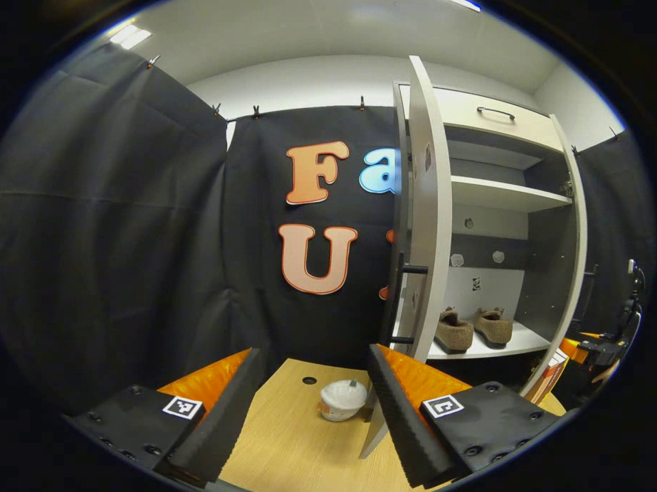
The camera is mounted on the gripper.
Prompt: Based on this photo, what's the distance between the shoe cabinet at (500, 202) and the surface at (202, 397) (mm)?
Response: 833 mm

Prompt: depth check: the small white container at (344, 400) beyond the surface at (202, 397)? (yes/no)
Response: yes

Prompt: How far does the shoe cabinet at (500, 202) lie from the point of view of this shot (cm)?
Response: 57.4 cm

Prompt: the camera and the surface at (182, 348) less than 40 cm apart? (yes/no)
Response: no

